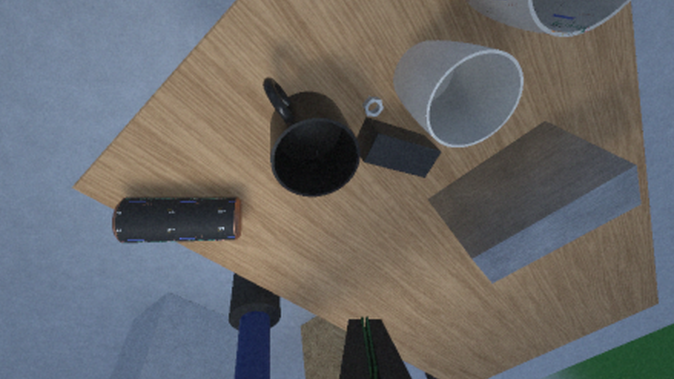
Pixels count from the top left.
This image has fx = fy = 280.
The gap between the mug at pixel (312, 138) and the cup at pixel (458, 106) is 5.8 cm.
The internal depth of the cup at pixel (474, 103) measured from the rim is 9.0 cm.
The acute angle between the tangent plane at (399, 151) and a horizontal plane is 0 deg.
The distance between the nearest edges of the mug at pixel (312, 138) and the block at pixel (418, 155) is 1.9 cm.
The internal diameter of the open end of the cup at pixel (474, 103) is 7.8 cm.
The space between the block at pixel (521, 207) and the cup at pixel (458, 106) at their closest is 12.6 cm.
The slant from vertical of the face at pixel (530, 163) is 0 deg.
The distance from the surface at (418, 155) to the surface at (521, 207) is 13.5 cm.
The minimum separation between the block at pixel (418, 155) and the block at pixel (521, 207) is 8.2 cm.
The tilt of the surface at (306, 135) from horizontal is 0 deg.
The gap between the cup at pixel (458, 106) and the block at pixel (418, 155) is 2.4 cm.
